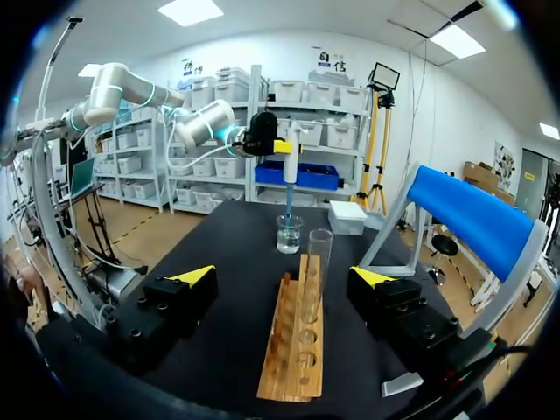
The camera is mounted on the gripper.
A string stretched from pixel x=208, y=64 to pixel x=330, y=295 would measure 10 feet.
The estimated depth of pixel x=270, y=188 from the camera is 8 feet.
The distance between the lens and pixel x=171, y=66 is 6 feet.
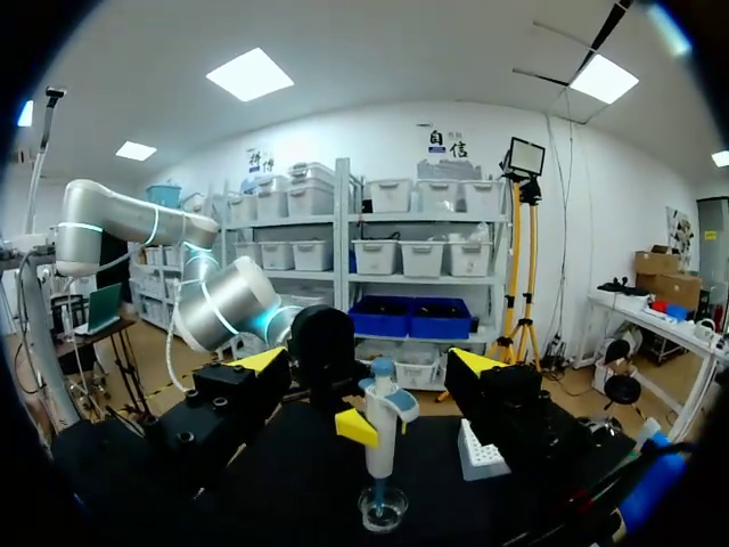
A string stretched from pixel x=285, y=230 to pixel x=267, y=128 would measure 4 feet.
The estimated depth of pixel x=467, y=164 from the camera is 6 feet.
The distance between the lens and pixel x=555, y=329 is 6 feet.
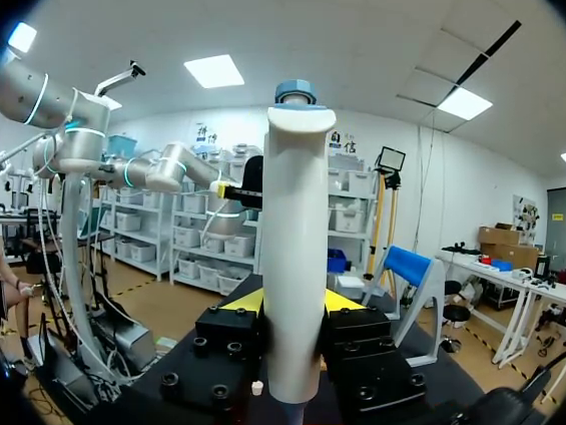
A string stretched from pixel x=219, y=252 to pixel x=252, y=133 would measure 5 feet.
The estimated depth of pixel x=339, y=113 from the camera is 9 feet.
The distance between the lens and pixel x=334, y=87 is 7 feet.
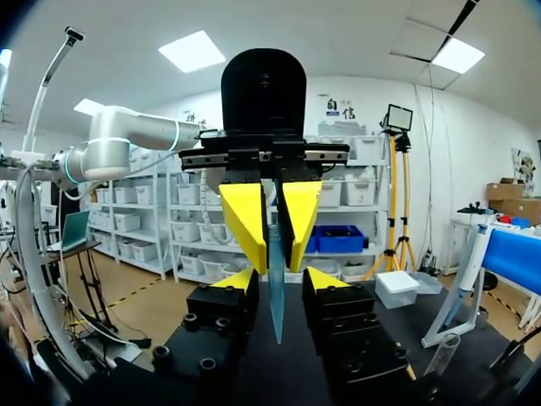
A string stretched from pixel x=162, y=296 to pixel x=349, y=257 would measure 7 feet.
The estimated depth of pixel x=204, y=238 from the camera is 7 feet.
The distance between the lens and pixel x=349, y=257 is 7 feet.
